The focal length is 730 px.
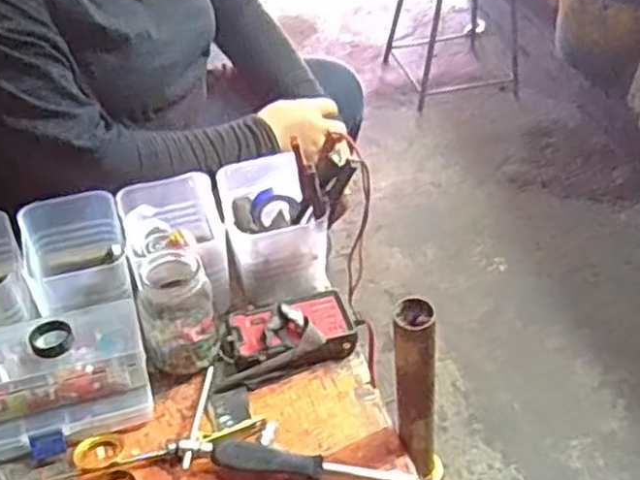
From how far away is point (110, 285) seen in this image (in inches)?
24.32

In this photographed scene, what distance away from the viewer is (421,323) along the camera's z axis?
492mm

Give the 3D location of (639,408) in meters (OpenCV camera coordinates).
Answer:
(0.495, 0.265, 1.172)

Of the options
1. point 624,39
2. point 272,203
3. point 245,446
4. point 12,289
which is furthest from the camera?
point 624,39

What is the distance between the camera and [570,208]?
1.585m

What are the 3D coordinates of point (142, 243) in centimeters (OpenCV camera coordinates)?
(-16.9, 0.4, 68.2)

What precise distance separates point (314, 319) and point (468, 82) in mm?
1440

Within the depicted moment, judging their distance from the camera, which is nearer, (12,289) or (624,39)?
(12,289)

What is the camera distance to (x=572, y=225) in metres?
1.545

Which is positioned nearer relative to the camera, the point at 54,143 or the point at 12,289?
the point at 12,289

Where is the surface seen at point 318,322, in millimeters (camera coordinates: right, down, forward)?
(-3, 74, 651)

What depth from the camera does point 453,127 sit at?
174.6 cm

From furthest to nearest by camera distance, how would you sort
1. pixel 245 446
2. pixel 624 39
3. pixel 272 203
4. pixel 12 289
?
pixel 624 39, pixel 272 203, pixel 12 289, pixel 245 446

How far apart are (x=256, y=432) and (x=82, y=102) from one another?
1.314 ft

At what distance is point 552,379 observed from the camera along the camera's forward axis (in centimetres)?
122.9

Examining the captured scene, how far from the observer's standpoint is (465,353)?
49.41 inches

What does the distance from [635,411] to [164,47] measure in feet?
2.922

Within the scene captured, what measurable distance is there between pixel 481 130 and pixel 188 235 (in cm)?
118.2

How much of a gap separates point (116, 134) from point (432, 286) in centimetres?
75.9

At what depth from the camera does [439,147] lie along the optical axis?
5.527 feet

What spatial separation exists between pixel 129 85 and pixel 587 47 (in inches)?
51.66

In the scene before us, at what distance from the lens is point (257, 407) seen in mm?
606

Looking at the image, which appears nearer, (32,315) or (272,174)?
(32,315)
